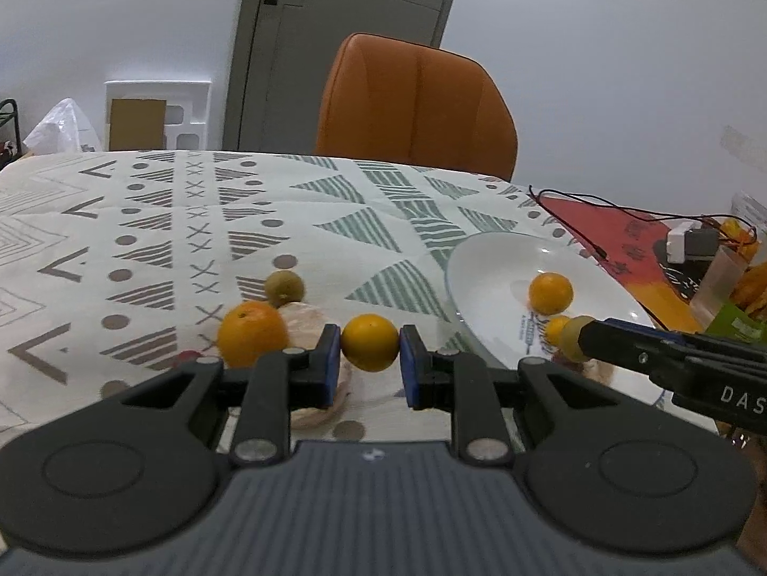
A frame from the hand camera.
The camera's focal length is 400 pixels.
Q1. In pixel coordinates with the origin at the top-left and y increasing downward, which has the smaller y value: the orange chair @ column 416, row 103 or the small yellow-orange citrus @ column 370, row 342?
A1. the orange chair

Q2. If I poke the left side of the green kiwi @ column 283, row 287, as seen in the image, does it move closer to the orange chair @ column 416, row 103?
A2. yes

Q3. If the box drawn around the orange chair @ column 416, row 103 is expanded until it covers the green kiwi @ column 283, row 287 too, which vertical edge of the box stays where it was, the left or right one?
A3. right

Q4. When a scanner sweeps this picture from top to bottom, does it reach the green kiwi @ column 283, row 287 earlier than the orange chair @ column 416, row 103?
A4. no

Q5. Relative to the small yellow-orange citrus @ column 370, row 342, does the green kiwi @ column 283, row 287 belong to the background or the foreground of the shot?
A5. the background

